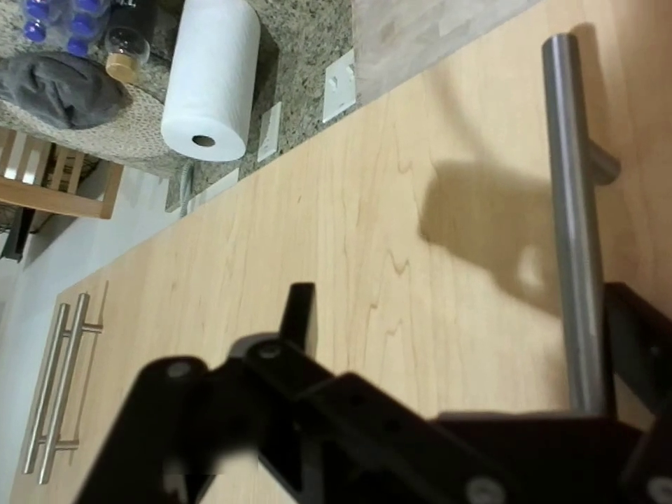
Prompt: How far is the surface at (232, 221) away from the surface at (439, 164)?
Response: Around 0.210 m

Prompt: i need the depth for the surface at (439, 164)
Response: Around 0.227 m

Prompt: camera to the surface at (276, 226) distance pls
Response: Around 0.335 m

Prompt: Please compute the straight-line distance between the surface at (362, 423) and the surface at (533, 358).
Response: Around 0.102 m

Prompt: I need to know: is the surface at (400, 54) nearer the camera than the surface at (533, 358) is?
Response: No

